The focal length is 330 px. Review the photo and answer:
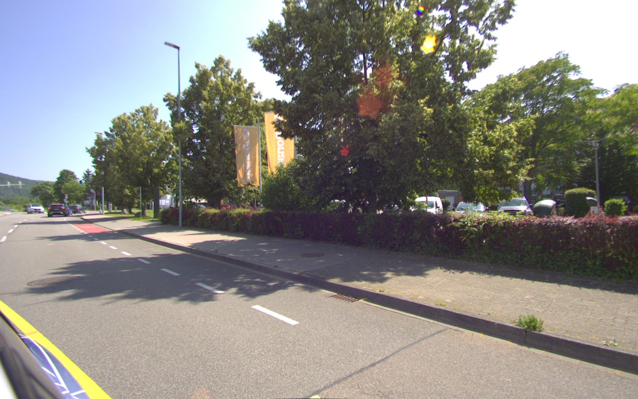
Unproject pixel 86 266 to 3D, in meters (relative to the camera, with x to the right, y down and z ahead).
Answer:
(-5.46, 1.59, 7.96)

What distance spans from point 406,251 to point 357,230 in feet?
5.35

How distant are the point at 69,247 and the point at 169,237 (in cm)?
331

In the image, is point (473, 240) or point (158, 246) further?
point (158, 246)

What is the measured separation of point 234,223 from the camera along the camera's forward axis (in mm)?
14722

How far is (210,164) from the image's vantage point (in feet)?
69.9

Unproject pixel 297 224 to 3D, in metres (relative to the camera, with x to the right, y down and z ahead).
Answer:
(-0.56, 0.89, 11.45)

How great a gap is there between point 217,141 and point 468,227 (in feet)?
49.9

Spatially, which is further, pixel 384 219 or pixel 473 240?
pixel 384 219

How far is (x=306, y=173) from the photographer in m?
13.2

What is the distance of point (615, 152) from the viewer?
29985 mm

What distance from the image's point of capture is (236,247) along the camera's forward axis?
33.1 feet

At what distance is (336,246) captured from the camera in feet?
31.4

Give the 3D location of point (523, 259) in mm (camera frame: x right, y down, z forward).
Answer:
(4058, 1143, 6414)

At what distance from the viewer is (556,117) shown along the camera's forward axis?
30.9 m

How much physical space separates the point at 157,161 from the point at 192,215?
56.6 ft

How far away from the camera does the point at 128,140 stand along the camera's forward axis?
111ft

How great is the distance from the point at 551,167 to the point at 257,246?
3514 cm

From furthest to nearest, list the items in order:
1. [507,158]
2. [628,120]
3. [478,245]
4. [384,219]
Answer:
1. [628,120]
2. [507,158]
3. [384,219]
4. [478,245]

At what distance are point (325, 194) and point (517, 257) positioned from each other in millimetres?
5857

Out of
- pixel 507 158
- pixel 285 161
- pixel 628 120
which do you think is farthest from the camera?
pixel 628 120

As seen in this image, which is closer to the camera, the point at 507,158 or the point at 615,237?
the point at 615,237

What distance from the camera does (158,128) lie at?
3139cm
